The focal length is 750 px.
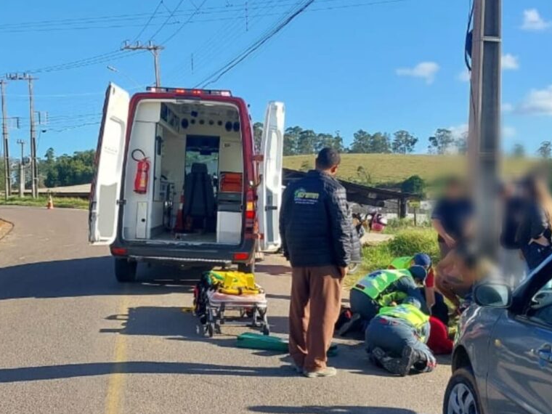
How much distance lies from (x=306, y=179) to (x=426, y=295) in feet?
8.74

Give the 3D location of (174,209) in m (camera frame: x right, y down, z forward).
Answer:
(-1.91, 0.05, 14.07)

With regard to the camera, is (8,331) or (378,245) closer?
(8,331)

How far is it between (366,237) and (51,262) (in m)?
11.4

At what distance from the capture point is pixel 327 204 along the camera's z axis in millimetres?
6350

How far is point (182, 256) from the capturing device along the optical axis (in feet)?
35.2

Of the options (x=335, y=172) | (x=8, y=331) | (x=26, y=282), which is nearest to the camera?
(x=335, y=172)

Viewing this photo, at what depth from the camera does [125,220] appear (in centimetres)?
1135

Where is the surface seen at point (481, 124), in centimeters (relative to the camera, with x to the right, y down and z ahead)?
(205, -82, 758)

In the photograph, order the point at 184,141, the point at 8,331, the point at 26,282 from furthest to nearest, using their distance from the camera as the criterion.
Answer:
the point at 184,141, the point at 26,282, the point at 8,331

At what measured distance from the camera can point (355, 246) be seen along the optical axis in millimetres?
6649

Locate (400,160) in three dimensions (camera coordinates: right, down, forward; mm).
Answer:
(7832, -2907, 47576)

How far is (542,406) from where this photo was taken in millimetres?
3489

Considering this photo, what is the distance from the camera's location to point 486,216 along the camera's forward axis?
275 inches

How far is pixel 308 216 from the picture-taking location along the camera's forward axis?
20.9ft

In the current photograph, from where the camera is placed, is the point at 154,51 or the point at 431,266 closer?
the point at 431,266

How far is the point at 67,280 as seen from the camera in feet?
40.3

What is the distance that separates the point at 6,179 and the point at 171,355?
65.2 meters

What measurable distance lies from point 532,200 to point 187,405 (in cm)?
342

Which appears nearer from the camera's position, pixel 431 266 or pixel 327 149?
pixel 327 149

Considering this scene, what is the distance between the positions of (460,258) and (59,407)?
164 inches

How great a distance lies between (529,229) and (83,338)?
4553 millimetres

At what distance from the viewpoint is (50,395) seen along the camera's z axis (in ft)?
18.9
